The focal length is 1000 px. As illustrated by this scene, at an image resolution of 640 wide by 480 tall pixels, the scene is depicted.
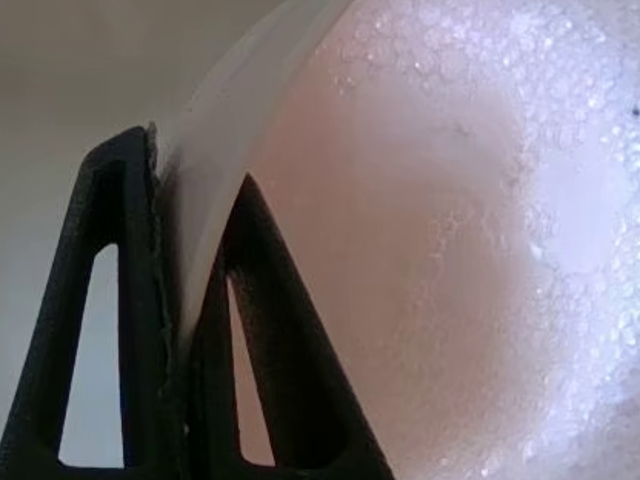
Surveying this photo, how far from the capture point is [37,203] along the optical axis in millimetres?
450

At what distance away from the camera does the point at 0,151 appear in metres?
0.429

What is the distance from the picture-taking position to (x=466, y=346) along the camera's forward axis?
0.203m

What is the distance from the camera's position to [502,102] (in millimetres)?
191

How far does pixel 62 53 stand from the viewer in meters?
0.415

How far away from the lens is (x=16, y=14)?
0.398m

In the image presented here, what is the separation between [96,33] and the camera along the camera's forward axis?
416 millimetres

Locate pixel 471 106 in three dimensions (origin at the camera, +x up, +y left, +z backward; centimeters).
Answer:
(2.4, -2.5, -19.0)

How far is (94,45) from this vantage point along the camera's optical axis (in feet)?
1.376

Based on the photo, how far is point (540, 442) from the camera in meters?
0.212
